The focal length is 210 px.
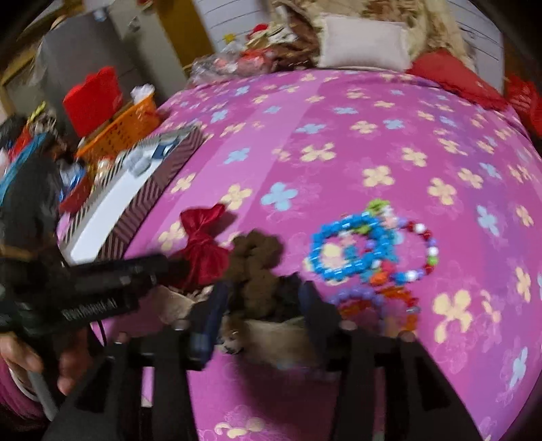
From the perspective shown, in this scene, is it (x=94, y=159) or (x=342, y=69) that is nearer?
(x=94, y=159)

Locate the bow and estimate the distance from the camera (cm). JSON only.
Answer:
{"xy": [203, 244], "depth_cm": 18.4}

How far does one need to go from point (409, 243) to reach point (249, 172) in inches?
7.97

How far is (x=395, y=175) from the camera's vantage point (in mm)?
193

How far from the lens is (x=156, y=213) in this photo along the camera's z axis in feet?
0.89

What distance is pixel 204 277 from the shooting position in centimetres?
16.9

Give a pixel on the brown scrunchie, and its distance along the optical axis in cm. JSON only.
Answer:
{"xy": [257, 265], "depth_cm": 16.3}

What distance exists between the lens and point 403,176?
189 millimetres

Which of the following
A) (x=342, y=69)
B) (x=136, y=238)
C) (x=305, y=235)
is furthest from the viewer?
(x=342, y=69)

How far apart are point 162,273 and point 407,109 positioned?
46.5 cm

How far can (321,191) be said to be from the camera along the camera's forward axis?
209 millimetres

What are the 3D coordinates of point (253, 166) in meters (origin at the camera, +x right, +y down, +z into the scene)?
(-0.011, -0.087, 0.266)

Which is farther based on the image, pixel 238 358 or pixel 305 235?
pixel 305 235

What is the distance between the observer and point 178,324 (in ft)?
0.25

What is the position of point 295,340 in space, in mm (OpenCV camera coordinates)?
(22, 69, 119)

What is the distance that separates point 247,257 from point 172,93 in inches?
70.58

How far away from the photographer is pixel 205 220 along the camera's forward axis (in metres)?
0.20

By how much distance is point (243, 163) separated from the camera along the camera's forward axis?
278 mm

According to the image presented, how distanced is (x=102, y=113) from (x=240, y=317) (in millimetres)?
673

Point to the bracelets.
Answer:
(356, 251)
